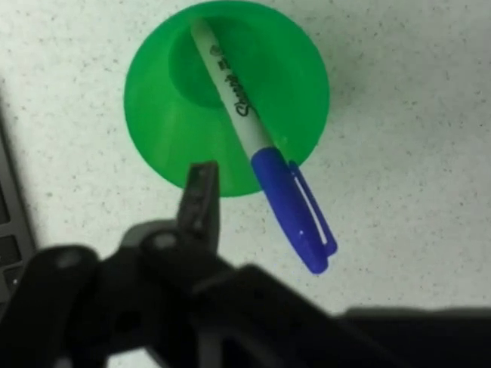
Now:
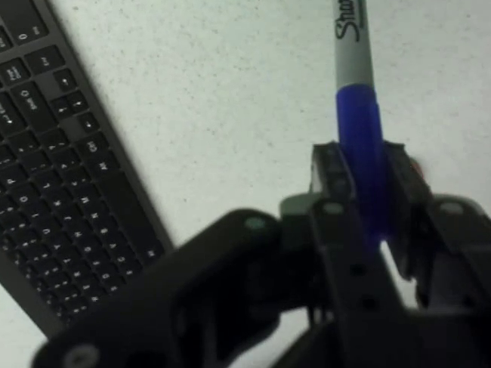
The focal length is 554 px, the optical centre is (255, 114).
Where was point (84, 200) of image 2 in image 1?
out of view
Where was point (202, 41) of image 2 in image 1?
hidden
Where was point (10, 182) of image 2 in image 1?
out of view
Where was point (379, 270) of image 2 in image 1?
on the gripper
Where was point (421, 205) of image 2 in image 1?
on the gripper
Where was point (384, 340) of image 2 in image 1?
on the gripper
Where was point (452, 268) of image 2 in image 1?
on the gripper
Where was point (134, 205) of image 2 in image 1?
out of view
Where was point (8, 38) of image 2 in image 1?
out of view
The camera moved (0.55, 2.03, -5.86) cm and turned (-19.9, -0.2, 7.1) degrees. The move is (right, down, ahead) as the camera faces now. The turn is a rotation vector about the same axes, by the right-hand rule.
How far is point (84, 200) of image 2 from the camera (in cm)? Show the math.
Match in image 1: out of view, so can't triangulate
Estimated depth ≈ 43.0 cm
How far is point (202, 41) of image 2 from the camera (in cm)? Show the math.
Match in image 1: hidden, so can't triangulate
Estimated depth ≈ 37.7 cm
